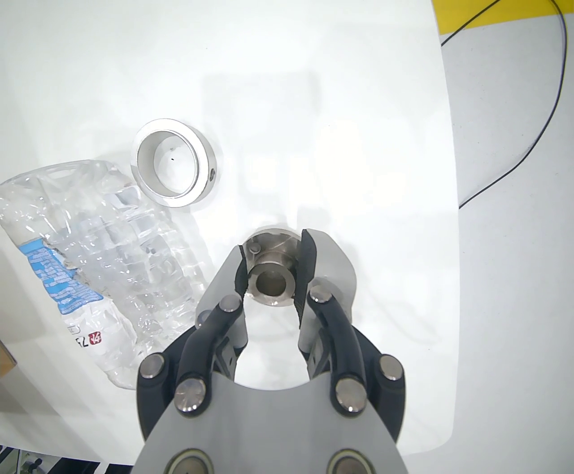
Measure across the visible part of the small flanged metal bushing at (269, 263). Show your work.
True size ≈ 4.4 cm
Edges: (265, 304), (273, 228)
Apparent size = √((273 − 265)² + (304 − 228)²) = 76 px
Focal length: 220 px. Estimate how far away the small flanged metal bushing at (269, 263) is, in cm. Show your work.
Distance from the camera = focal length × true size ÷ apparent size = 220 × 4.4 ÷ 76 = 12.7 cm
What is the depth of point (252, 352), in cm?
18.4
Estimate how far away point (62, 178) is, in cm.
9.8
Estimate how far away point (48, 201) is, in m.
0.095
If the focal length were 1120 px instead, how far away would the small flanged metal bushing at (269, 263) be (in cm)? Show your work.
Distance from the camera = focal length × true size ÷ apparent size = 1120 × 4.4 ÷ 76 = 64.8 cm
